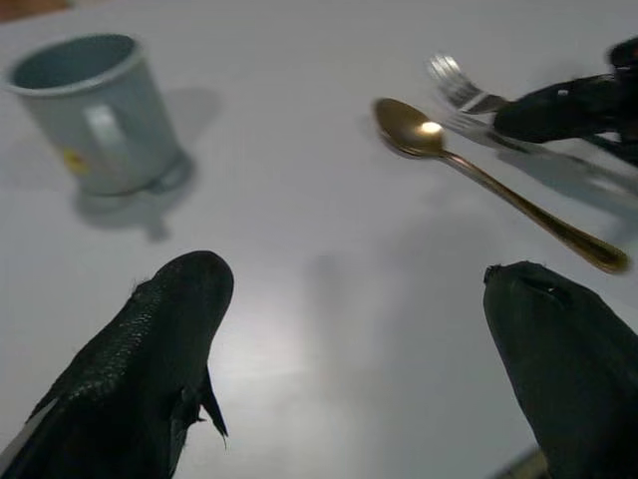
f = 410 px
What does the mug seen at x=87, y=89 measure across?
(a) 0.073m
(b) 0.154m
a
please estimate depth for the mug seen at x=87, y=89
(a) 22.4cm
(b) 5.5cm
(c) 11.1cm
a
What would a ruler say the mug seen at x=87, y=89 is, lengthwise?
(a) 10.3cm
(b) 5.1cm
a
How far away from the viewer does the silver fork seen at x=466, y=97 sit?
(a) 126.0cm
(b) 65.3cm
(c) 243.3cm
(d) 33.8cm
d
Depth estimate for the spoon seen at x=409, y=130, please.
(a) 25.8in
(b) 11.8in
b
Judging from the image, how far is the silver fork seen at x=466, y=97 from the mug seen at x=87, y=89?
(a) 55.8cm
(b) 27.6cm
b
